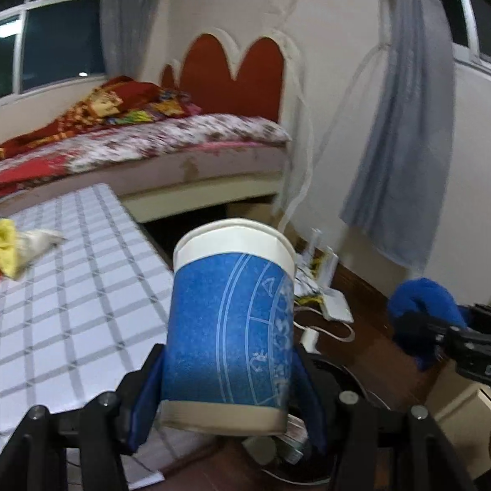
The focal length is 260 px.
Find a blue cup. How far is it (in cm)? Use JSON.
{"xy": [228, 351], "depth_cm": 8.7}
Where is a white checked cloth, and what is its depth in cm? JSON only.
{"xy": [55, 338], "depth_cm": 19.6}
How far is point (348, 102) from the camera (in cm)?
64.7
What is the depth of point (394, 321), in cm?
16.3
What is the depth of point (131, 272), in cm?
27.0
